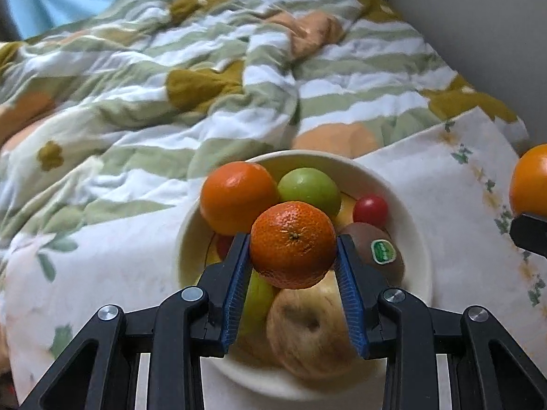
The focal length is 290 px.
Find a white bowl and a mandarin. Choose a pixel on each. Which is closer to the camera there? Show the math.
White bowl: pixel (273, 382), depth ≈ 15.1 cm
Mandarin: pixel (292, 241), depth ≈ 10.2 cm
Comparison: 10.2 < 15.1
Answer: mandarin
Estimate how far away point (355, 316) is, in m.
0.075
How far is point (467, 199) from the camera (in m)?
0.278
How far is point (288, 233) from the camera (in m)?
0.103
